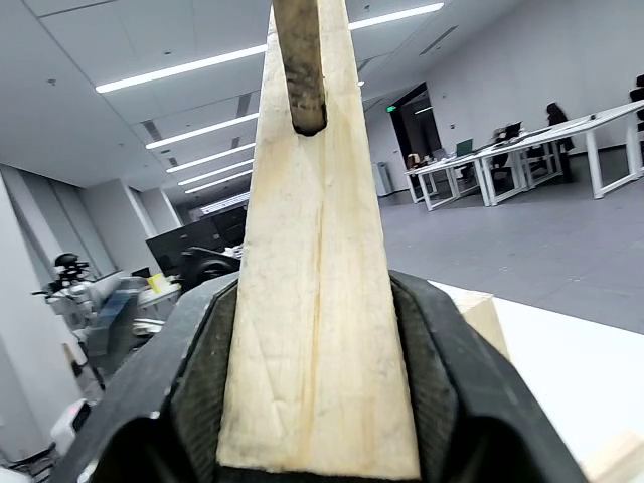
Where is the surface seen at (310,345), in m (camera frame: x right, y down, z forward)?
(-0.002, 0.020, 0.071)

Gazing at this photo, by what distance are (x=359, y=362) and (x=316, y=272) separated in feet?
0.082

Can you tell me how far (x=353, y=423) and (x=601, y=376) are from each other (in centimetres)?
47.2

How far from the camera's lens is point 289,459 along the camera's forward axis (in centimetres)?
6.4

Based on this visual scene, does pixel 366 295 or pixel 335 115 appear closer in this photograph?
pixel 366 295

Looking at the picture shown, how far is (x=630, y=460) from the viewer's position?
0.898 feet

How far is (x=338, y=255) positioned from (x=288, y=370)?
3.1 centimetres

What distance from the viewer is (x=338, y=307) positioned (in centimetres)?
7.4

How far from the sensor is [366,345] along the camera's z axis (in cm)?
6.9

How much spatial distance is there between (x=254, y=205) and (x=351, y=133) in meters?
0.039

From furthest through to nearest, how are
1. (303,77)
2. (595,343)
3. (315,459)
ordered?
(595,343), (303,77), (315,459)

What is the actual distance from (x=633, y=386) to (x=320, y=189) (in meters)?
0.469

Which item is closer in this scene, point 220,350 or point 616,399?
point 220,350

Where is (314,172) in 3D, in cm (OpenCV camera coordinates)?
(-0.1, -2.7, 9.2)

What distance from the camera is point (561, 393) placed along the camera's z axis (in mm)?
372

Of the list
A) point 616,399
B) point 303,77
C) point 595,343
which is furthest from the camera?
point 595,343

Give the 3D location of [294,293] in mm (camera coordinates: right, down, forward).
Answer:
(-6, 8, 78)

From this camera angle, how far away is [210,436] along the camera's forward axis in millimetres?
62

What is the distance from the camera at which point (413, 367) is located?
65mm

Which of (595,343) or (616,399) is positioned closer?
(616,399)

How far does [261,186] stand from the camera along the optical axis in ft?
0.308

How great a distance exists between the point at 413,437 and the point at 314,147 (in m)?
0.081

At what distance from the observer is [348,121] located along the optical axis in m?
0.099
